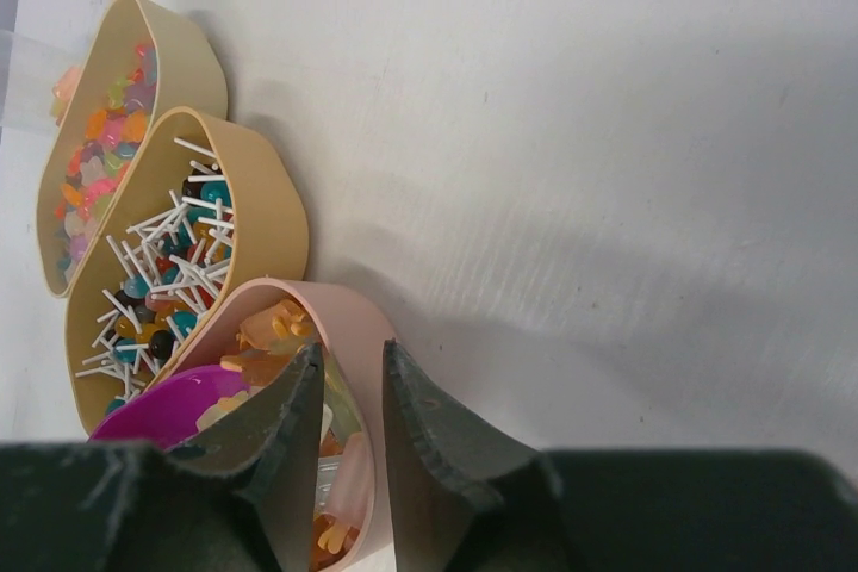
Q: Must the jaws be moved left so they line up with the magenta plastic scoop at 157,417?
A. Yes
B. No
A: A. Yes
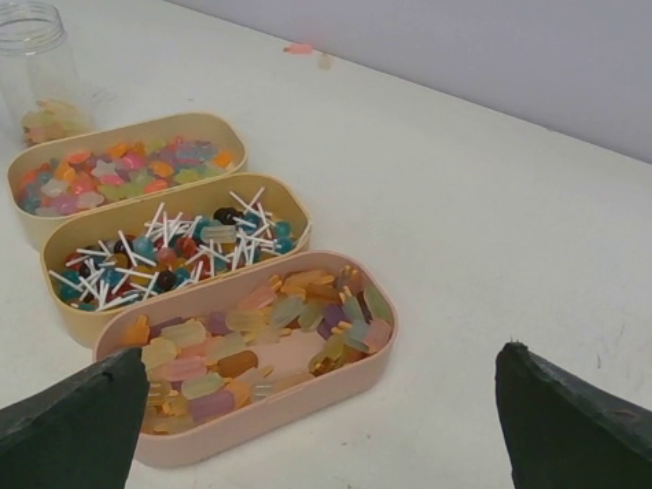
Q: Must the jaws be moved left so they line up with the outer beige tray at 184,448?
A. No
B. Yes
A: B. Yes
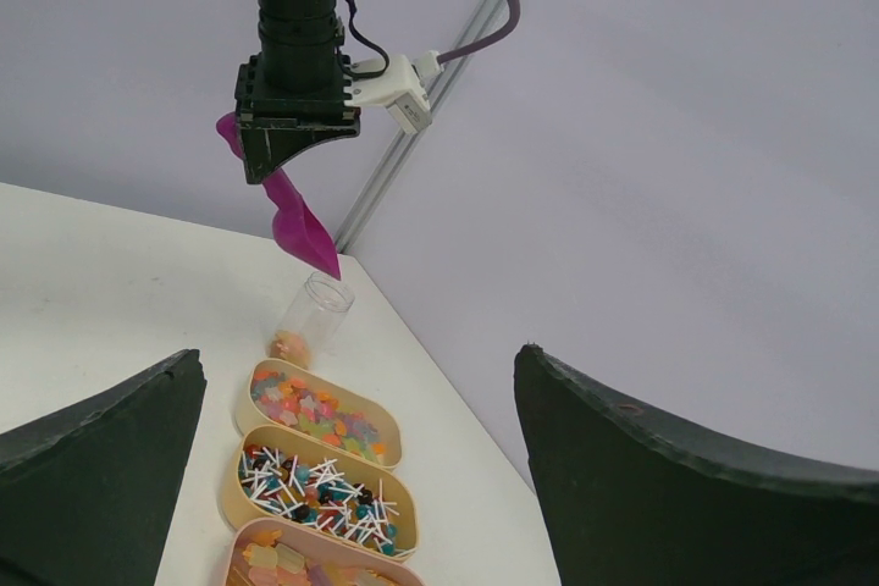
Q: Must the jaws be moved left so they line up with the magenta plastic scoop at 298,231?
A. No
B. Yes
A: B. Yes
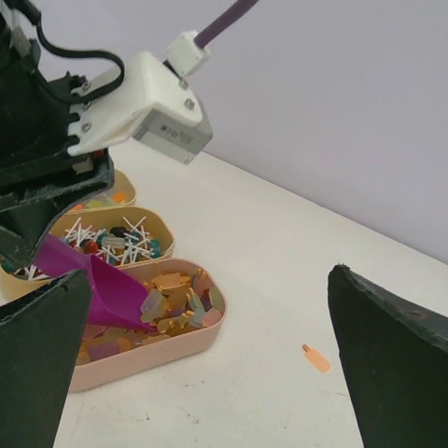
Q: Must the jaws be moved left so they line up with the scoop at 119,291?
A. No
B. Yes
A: B. Yes
